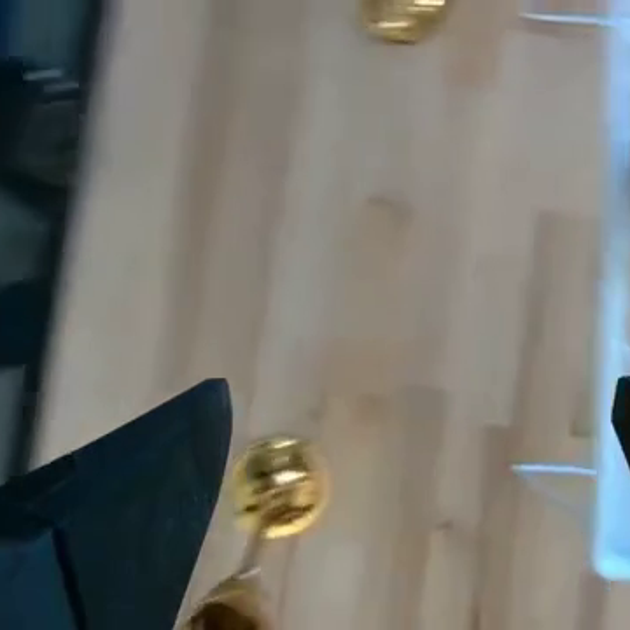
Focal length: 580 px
[request] distance from fingertips to the gold holder seen at (279, 475)?
[reply] 0.303 m.
